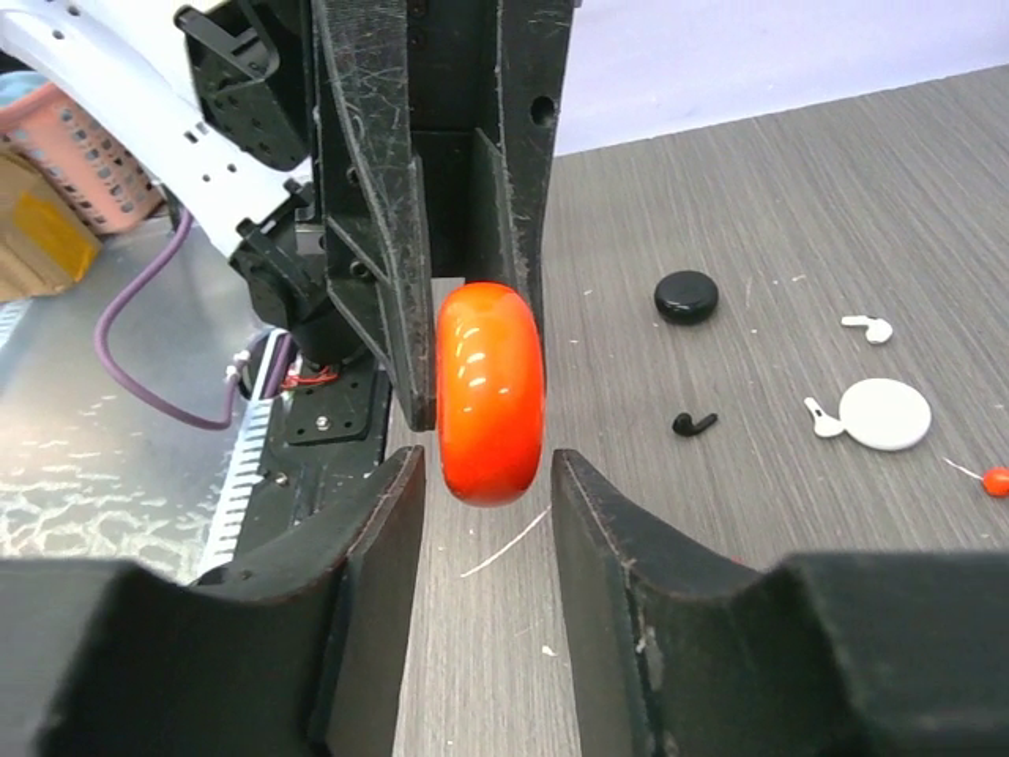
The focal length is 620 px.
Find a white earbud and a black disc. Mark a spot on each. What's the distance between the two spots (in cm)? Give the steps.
White earbud: at (877, 330), depth ≈ 43.3 cm
Black disc: at (688, 292), depth ≈ 47.7 cm
Difference in the image plane ≈ 12.5 cm
Depth difference = 47.7 − 43.3 = 4.4 cm
Distance = √(difference in the image plane² + depth difference²) = √(12.5² + 4.4²) = 13.3 cm
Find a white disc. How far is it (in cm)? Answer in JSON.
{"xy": [885, 413], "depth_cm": 38.2}
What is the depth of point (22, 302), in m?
0.722
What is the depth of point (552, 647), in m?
0.356
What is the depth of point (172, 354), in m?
0.602
